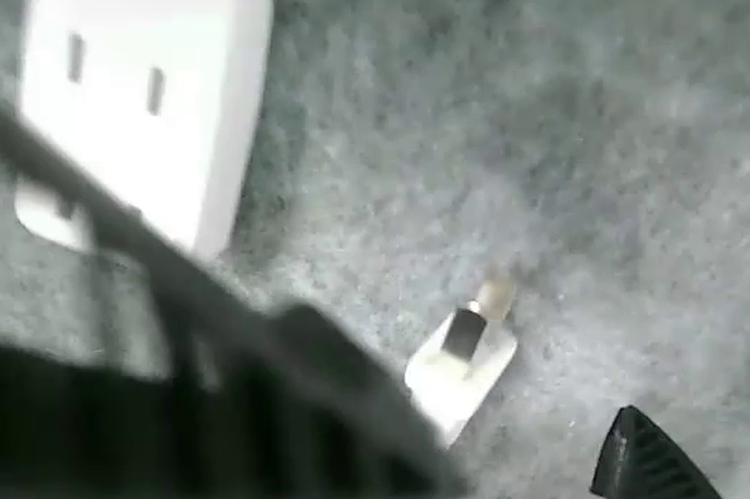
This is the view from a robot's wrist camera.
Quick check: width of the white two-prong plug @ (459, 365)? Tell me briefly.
Around 0.017 meters across.
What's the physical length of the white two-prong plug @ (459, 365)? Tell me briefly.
It measures roughly 0.033 meters.
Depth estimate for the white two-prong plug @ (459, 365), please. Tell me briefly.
About 0.135 meters from the camera.
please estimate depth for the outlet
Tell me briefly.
Approximately 0.100 meters.
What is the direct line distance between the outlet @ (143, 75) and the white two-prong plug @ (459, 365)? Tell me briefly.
Just about 0.077 meters.
